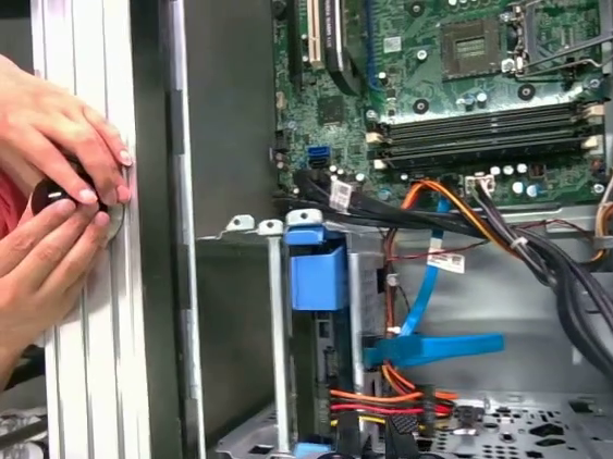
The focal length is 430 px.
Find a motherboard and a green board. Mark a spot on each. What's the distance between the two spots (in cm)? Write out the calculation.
Motherboard: at (400, 91), depth ~ 33.3 cm
Green board: at (405, 42), depth ~ 33.1 cm
Difference across the image ~ 3.8 cm
Depth difference = 33.3 - 33.1 = 0.2 cm
Distance = sqrt(difference across the image**2 + depth difference**2) = sqrt(3.8**2 + 0.2**2) = 3.8 cm
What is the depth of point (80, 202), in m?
0.388
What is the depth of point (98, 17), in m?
0.436
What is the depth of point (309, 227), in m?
0.207
